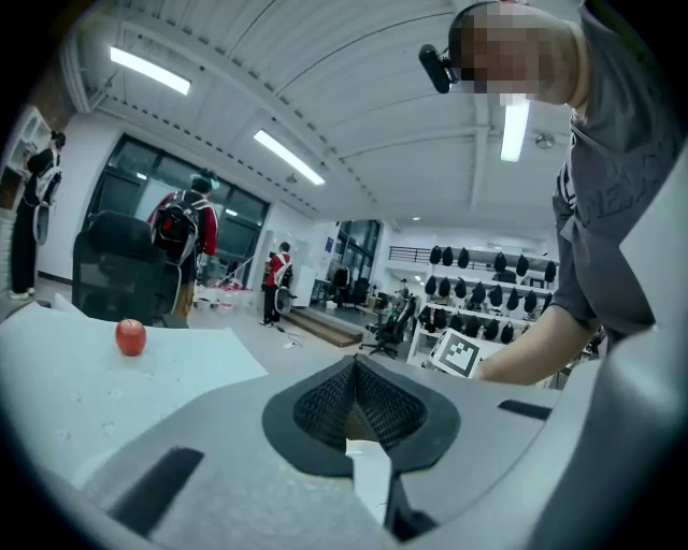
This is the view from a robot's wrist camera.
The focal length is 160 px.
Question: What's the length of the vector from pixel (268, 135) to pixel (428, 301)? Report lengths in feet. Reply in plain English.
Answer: Estimated: 9.5 ft.

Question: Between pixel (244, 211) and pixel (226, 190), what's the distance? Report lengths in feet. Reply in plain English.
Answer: About 2.0 ft.

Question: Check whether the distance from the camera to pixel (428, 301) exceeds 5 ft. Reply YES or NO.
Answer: YES

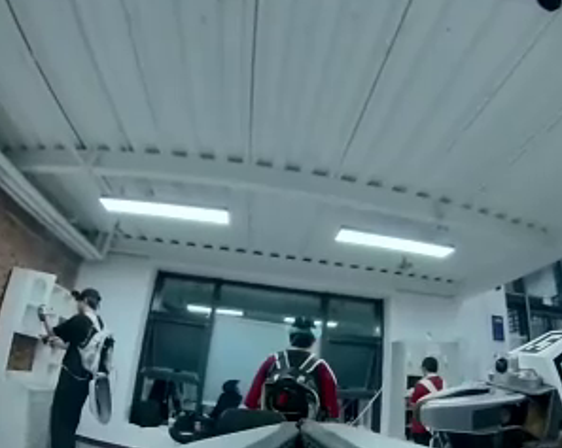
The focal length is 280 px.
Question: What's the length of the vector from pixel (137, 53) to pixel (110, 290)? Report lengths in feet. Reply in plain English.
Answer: Estimated: 10.5 ft.

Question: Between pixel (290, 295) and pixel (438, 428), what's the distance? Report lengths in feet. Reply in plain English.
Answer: About 13.6 ft.

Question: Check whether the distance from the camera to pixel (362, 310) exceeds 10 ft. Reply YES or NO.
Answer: YES

